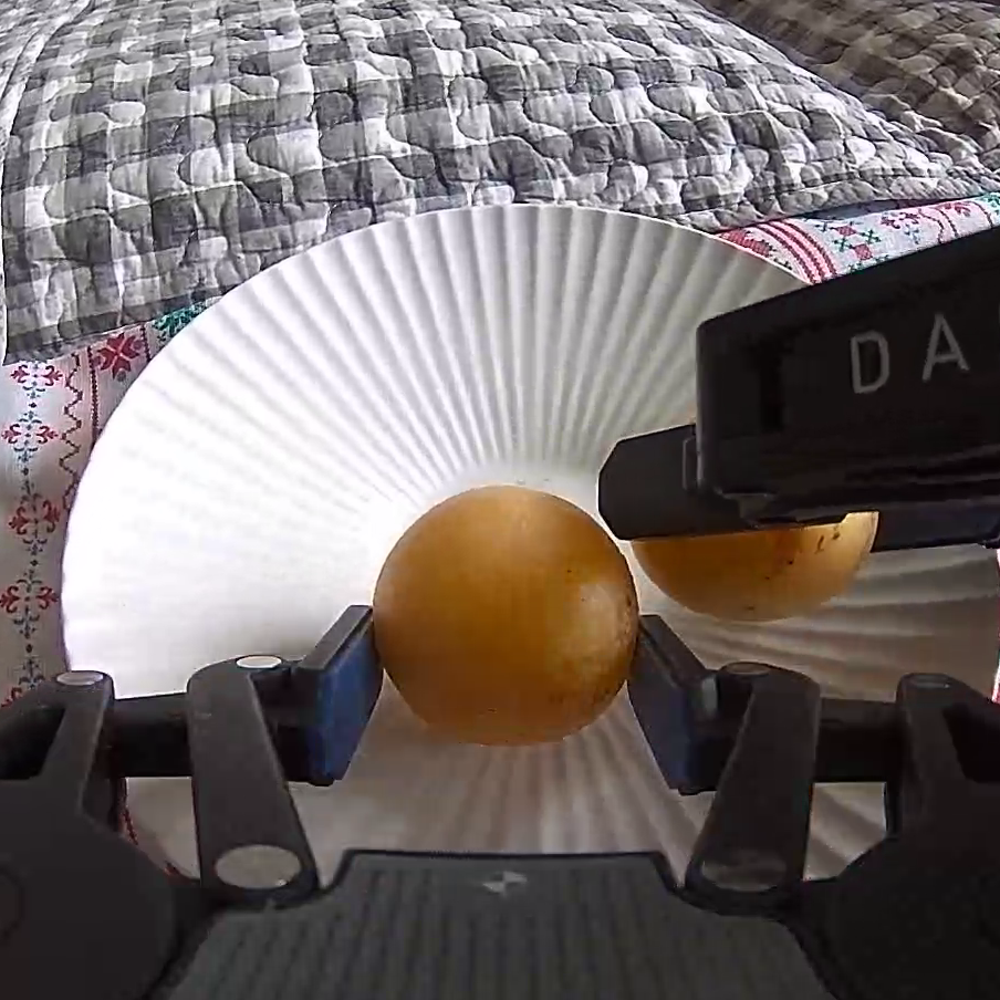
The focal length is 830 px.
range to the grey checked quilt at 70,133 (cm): 26
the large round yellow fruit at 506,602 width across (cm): 4
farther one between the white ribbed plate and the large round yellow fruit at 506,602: white ribbed plate
